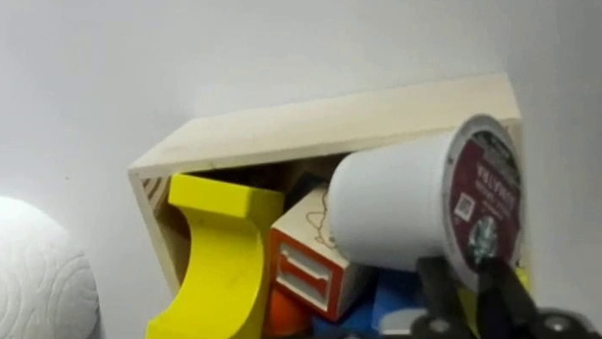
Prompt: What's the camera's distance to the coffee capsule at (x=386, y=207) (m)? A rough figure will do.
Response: 0.17m.

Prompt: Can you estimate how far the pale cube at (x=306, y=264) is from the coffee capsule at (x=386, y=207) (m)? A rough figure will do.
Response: 0.04m.

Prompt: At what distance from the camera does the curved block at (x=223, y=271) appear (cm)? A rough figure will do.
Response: 20cm.

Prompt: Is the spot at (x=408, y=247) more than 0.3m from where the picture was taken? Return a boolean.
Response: False

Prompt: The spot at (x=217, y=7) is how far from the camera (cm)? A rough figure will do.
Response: 25cm.

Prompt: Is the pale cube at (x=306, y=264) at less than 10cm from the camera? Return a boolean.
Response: False

